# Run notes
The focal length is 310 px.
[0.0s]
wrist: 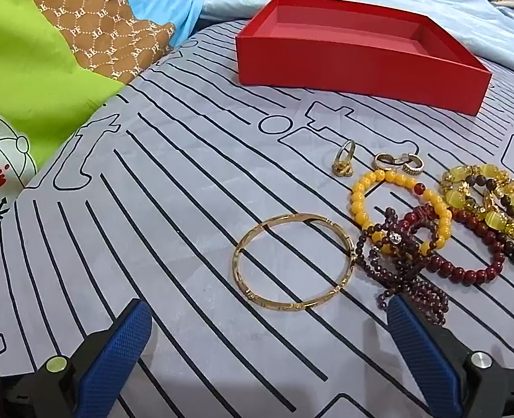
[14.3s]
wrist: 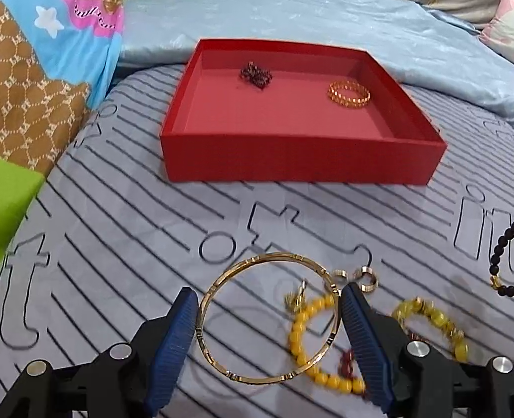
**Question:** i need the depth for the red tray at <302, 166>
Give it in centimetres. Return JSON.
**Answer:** {"result_cm": 24}

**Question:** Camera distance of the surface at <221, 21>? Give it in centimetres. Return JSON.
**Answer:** {"result_cm": 47}

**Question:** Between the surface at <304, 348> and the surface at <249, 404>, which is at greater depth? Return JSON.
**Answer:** {"result": "surface at <304, 348>"}

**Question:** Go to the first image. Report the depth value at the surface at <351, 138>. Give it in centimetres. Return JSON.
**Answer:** {"result_cm": 21}

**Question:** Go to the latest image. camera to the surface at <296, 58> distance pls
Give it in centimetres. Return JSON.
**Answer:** {"result_cm": 40}

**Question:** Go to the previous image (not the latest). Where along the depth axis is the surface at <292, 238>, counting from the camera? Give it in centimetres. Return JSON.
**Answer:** {"result_cm": 16}

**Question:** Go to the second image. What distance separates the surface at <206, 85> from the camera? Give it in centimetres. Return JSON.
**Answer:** {"result_cm": 37}

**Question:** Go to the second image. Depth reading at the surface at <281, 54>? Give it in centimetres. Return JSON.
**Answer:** {"result_cm": 39}

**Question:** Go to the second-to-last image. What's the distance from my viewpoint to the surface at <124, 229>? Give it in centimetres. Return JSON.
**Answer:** {"result_cm": 17}

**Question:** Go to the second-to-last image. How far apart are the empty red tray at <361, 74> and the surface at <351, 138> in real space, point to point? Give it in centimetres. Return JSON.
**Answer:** {"result_cm": 8}

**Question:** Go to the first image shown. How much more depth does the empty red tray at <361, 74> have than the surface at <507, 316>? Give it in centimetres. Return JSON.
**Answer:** {"result_cm": 12}

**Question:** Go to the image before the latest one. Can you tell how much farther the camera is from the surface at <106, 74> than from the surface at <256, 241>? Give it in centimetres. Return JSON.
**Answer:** {"result_cm": 16}

